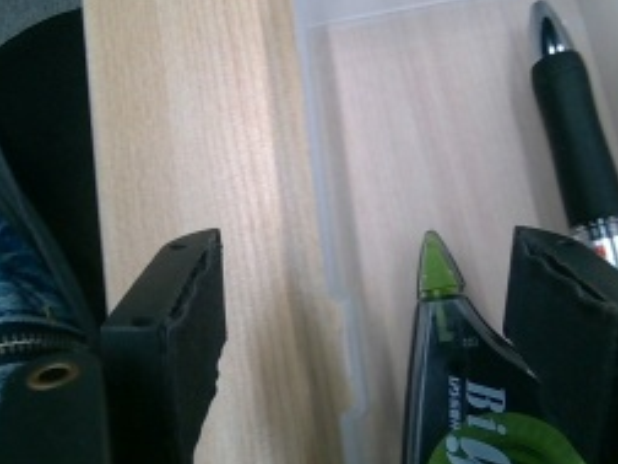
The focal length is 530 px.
As the crow flies, the black pen at [577, 136] to the green correction tape dispenser at [469, 450] is 6.8 cm.
The green correction tape dispenser at [469, 450] lies at roughly 9.0 cm from the camera.
The point at [467, 82] and the point at [550, 11] are 2.5 cm apart.
Taking depth into account, the point at [560, 217] and the point at [290, 50] are 7.6 cm apart.
In terms of distance to the camera, between the point at [84, 165] and the black pen at [577, 136] the larger belongs to the point at [84, 165].
The point at [560, 217] is at a depth of 11.4 cm.
The point at [332, 57] and the point at [84, 165] sit about 12.3 cm from each other.
